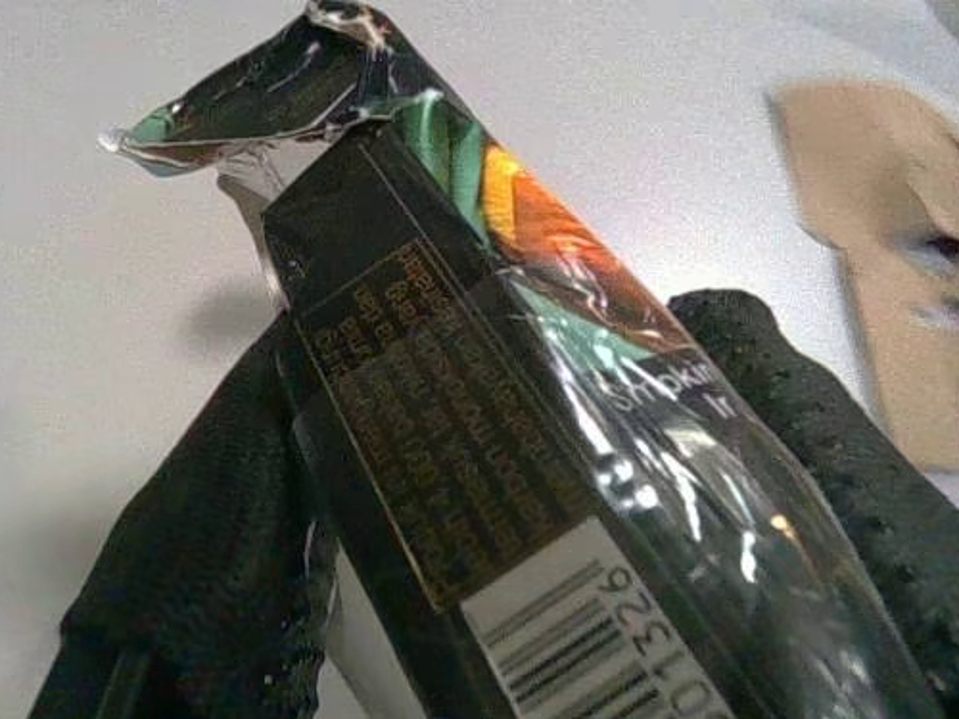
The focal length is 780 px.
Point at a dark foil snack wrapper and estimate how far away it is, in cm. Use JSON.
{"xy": [589, 549], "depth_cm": 5.6}
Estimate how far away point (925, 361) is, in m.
0.194
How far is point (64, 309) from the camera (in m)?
0.196
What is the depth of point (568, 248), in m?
0.067
